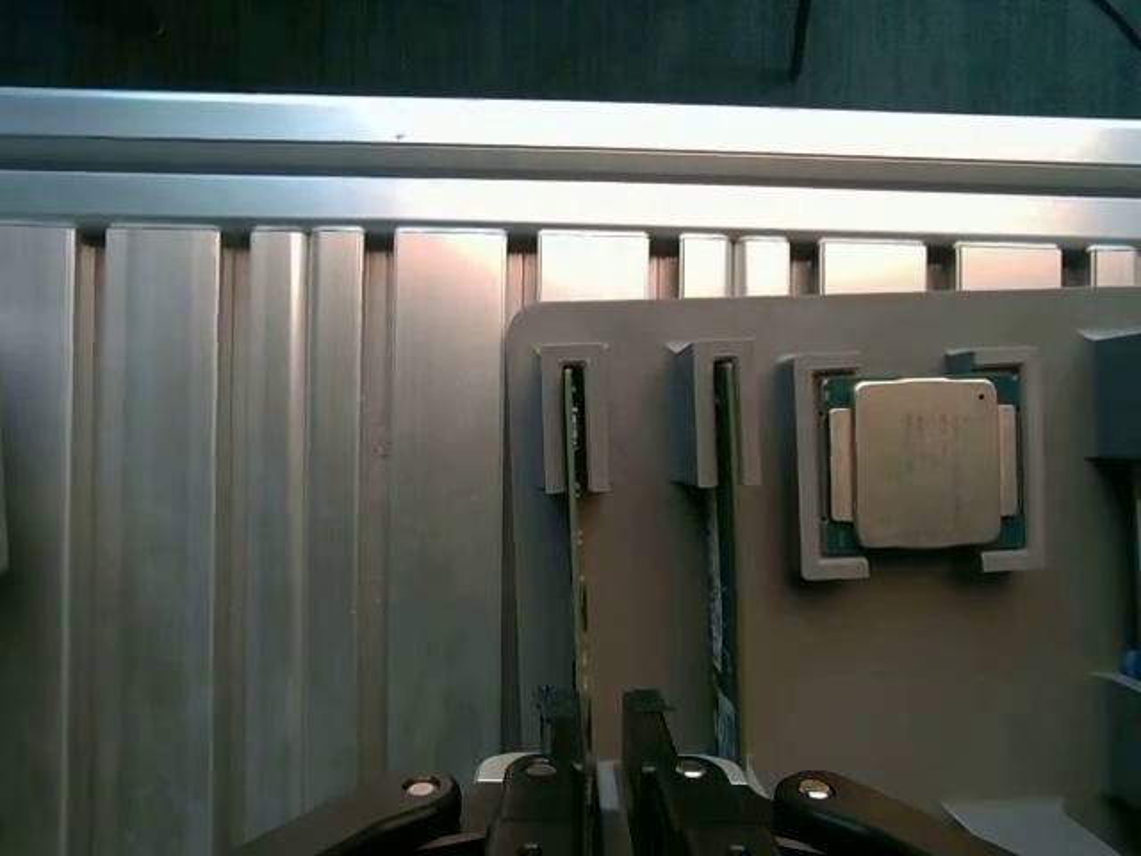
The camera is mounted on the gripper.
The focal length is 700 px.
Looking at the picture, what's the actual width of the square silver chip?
approximately 38 mm

